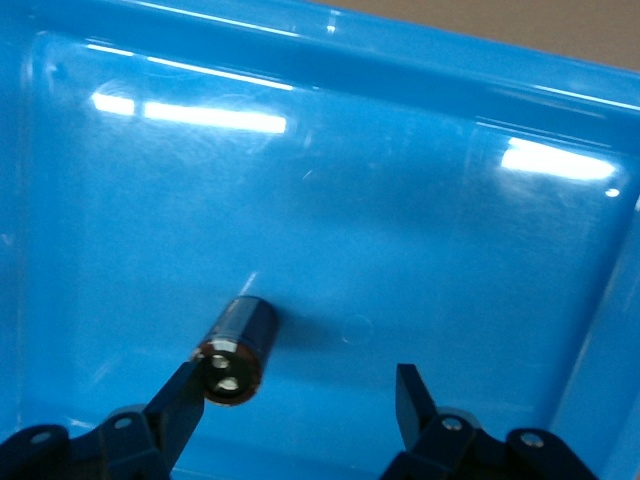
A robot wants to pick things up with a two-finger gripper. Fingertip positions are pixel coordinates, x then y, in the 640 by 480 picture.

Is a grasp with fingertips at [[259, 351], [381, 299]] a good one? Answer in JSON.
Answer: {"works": false, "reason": "finger_hits_object"}

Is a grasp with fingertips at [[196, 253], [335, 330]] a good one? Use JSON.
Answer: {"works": false, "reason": "slips"}

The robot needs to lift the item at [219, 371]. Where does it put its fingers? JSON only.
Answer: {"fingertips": [[190, 311], [294, 358]]}

